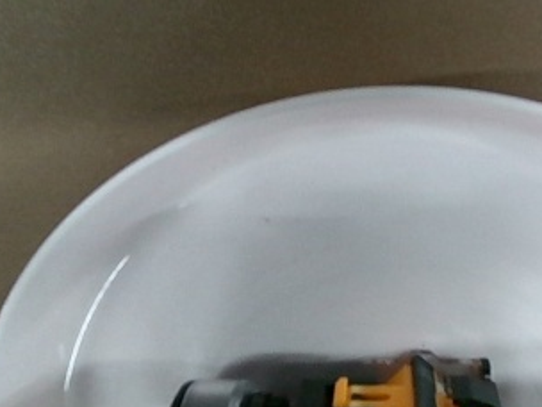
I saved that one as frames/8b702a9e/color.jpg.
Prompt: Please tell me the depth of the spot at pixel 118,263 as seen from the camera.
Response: Approx. 15.6 centimetres

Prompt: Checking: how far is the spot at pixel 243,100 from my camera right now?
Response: Approx. 14.5 centimetres

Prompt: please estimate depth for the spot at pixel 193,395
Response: Approx. 14.5 centimetres

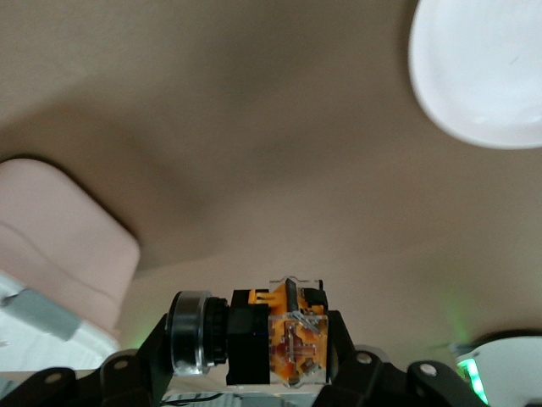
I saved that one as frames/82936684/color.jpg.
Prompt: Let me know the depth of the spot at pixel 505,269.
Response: Approx. 39.3 centimetres

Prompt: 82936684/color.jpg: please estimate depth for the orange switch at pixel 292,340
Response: Approx. 13.0 centimetres

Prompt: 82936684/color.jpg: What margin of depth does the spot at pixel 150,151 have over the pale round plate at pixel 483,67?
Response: Approx. 10.2 centimetres

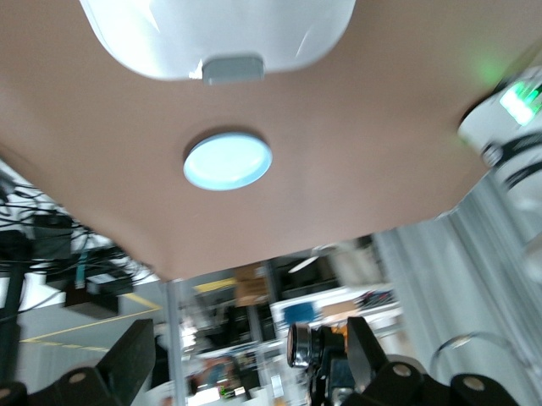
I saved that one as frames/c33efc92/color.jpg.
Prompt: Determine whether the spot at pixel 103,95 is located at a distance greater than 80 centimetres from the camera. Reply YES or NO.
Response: NO

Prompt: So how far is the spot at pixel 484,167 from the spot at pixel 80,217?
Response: Approx. 121.9 centimetres

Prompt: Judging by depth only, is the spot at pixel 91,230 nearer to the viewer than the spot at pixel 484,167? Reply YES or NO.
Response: YES

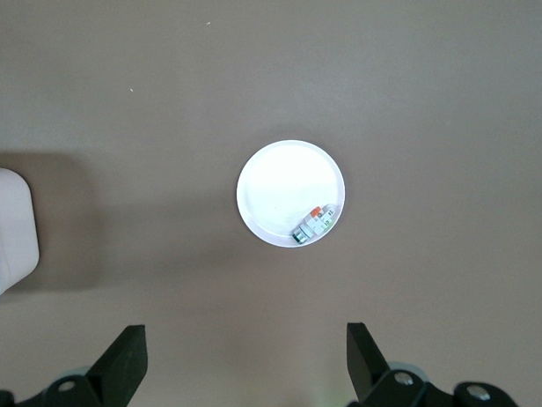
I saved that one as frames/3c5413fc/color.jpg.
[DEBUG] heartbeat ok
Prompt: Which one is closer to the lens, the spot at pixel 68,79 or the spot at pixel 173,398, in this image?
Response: The spot at pixel 68,79

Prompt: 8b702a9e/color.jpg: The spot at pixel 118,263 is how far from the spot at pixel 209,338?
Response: Approx. 2.6 centimetres

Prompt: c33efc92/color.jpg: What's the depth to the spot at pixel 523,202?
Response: Approx. 67.9 centimetres

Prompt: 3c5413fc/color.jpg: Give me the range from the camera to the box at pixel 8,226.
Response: Approx. 51.9 centimetres

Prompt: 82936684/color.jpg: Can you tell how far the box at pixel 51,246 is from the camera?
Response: Approx. 33.0 centimetres

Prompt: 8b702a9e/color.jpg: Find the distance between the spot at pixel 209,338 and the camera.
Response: Approx. 16.2 centimetres

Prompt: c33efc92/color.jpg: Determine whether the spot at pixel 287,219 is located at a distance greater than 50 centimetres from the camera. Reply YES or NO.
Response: YES

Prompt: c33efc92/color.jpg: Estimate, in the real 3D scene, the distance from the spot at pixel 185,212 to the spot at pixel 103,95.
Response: Approx. 42.4 centimetres

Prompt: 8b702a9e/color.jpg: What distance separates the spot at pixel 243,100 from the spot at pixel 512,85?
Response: Approx. 5.5 centimetres

